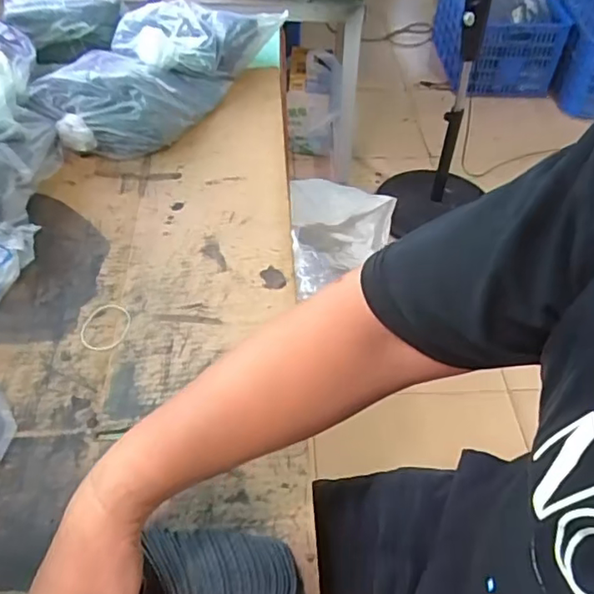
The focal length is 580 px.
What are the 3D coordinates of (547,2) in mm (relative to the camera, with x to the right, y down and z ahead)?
(956, -1124, 2200)

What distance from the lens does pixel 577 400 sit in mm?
252

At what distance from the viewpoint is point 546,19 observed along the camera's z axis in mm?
2188

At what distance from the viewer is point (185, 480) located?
351mm

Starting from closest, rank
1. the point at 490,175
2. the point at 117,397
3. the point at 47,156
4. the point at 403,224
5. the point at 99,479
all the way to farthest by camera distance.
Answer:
the point at 99,479
the point at 117,397
the point at 47,156
the point at 403,224
the point at 490,175

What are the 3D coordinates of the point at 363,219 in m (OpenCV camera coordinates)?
(0.170, -0.198, 1.482)

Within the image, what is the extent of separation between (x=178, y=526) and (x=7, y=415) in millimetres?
199

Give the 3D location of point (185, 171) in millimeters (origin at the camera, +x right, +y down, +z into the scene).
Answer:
(-153, -172, 792)

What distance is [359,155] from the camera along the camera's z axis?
204.4cm

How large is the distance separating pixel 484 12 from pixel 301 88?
0.695 m

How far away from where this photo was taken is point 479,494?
0.433 metres

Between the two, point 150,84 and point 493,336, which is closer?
point 493,336

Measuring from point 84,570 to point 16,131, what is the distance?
56.1 cm

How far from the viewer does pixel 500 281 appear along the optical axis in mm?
287

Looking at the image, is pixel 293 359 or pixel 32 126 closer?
pixel 293 359

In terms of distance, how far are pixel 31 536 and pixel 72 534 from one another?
171mm

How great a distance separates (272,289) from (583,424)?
41.5cm

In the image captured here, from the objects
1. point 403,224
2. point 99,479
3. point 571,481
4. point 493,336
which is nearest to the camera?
point 571,481

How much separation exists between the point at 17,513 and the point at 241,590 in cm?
21.3

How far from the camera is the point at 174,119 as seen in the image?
2.667 ft

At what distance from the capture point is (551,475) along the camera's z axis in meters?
0.262

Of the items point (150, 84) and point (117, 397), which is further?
point (150, 84)

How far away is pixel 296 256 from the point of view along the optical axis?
662 mm
